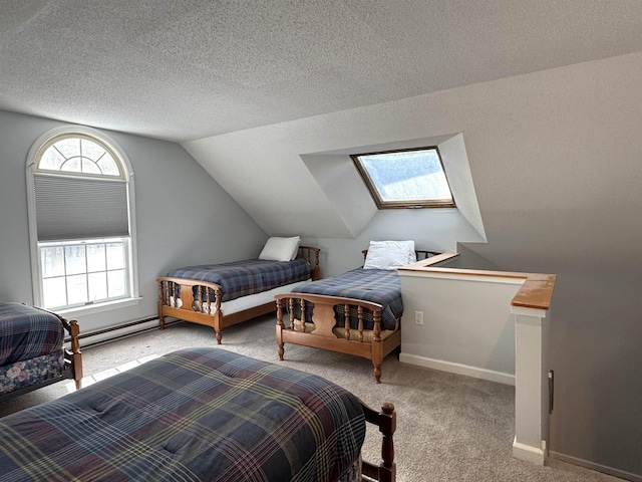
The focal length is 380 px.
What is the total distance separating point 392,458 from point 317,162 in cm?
332

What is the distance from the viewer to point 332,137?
3691mm

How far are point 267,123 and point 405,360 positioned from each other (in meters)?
2.57

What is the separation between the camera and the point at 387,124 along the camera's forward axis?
3318 millimetres

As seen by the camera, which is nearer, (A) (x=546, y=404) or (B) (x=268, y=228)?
(A) (x=546, y=404)

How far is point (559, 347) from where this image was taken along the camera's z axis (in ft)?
13.8

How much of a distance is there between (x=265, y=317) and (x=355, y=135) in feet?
8.52

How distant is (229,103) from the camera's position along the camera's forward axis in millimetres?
3109

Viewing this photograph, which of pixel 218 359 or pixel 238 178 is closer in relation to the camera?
pixel 218 359

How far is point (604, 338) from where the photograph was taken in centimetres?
396

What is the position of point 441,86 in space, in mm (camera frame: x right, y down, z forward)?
(871, -1109, 2729)

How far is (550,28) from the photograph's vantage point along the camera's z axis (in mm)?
1907

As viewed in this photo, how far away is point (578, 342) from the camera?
4.11 metres

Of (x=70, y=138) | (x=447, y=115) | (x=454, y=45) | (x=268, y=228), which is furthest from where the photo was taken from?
(x=268, y=228)

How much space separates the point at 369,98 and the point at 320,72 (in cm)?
63

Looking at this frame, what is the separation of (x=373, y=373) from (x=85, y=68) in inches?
117

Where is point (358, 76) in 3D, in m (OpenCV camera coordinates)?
(0.25, -1.10, 2.54)

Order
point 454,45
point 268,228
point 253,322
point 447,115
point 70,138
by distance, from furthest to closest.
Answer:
point 268,228, point 253,322, point 70,138, point 447,115, point 454,45

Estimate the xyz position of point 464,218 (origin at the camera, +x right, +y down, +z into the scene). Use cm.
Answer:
(169, -26, 444)

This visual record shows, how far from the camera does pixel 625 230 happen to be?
3.32m

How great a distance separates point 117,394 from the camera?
54.5 inches

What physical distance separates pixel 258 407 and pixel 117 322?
136 inches

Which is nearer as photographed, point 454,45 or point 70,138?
point 454,45
